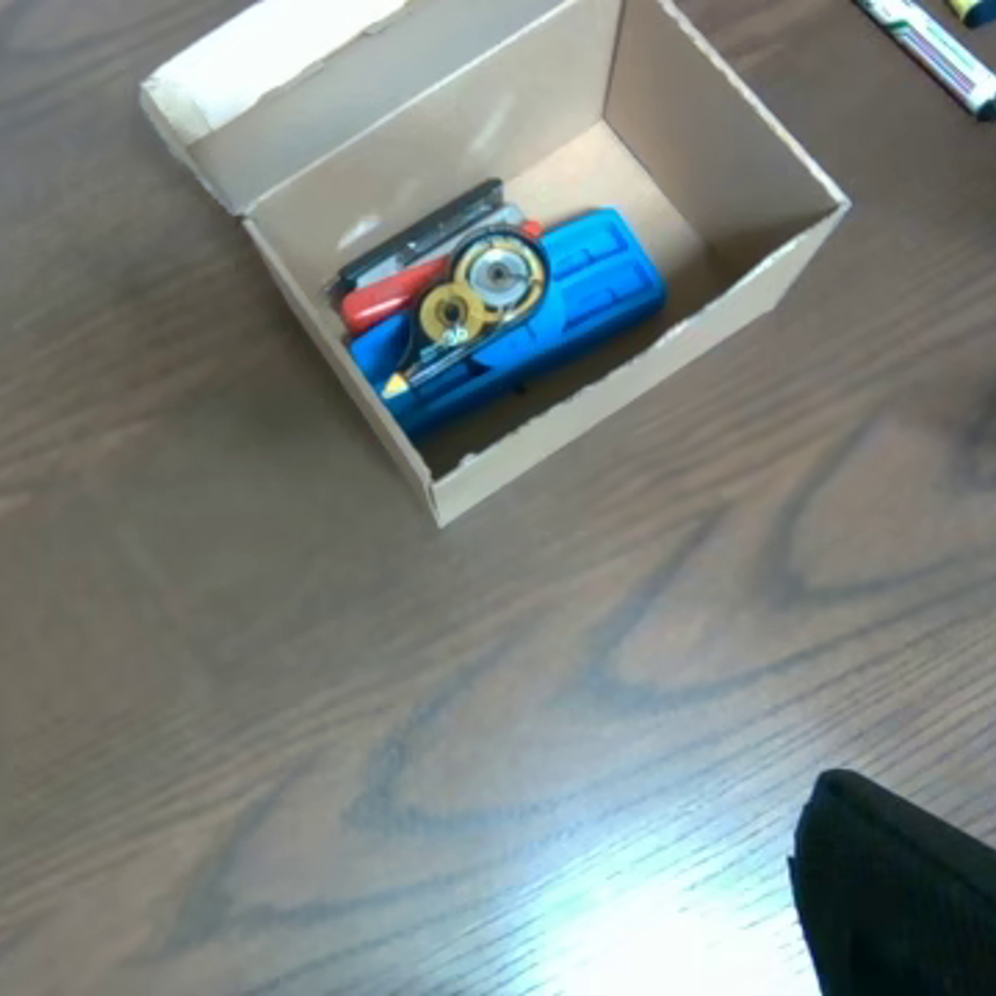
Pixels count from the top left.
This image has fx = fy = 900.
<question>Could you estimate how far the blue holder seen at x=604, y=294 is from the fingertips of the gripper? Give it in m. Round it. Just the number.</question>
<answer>0.36</answer>
